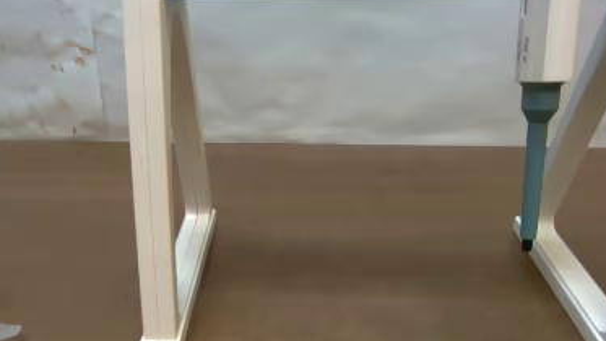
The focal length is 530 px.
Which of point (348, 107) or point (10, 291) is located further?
point (348, 107)

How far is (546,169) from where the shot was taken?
1.421ft

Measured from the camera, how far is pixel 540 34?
26.8cm

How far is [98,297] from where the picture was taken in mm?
380

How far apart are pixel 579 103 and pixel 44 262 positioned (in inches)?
16.54

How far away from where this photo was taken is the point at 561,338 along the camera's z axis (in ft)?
1.183

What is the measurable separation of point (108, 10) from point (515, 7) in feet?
1.422

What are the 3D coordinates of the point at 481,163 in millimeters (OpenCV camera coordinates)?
(192, -7, 601)

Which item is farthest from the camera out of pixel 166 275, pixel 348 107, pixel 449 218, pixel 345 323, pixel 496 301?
pixel 348 107

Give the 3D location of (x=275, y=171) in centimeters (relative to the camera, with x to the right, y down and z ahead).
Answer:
(-3.1, 0.2, 57.6)

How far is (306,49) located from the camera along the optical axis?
23.78 inches

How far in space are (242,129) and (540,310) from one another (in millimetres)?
379

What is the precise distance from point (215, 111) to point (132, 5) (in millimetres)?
349

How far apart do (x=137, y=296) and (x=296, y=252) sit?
0.438ft

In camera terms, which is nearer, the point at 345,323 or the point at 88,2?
the point at 345,323

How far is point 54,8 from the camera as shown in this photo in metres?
0.581

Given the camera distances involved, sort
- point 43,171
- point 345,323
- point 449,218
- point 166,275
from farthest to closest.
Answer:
1. point 43,171
2. point 449,218
3. point 345,323
4. point 166,275

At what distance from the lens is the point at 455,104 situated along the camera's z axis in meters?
0.628

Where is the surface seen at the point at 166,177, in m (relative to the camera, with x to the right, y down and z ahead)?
(-0.079, 0.004, 0.304)

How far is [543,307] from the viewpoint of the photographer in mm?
389

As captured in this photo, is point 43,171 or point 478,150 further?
point 478,150

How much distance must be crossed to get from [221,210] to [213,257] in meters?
0.076

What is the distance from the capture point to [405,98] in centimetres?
62.4
